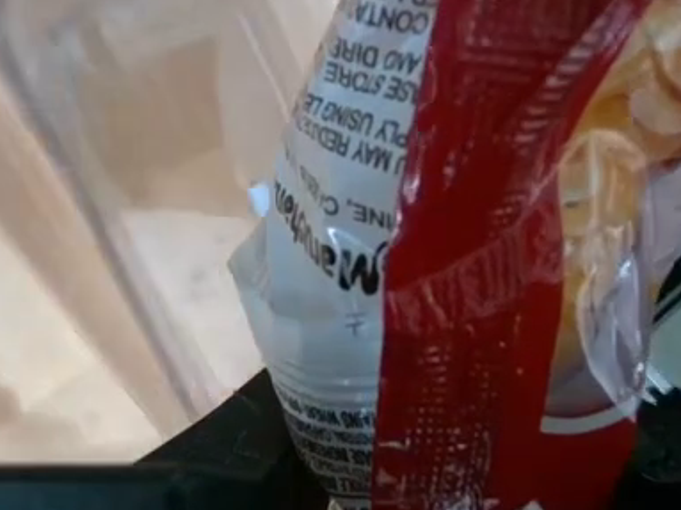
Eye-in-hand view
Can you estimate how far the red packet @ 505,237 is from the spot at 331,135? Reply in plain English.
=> The spot at 331,135 and the red packet @ 505,237 sit about 0.022 meters from each other.
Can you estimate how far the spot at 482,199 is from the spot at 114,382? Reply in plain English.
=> The spot at 114,382 and the spot at 482,199 sit about 0.232 meters from each other.
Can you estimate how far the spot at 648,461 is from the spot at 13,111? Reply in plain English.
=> The spot at 13,111 and the spot at 648,461 sit about 0.230 meters from each other.
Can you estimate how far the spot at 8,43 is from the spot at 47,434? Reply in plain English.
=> The spot at 47,434 and the spot at 8,43 sit about 0.155 meters from each other.
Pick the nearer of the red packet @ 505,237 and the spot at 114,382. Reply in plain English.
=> Of the spot at 114,382 and the red packet @ 505,237, the one nearer the lens is the red packet @ 505,237.
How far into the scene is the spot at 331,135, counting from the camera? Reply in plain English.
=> Relative to the camera, the spot at 331,135 sits at a depth of 0.065 meters.
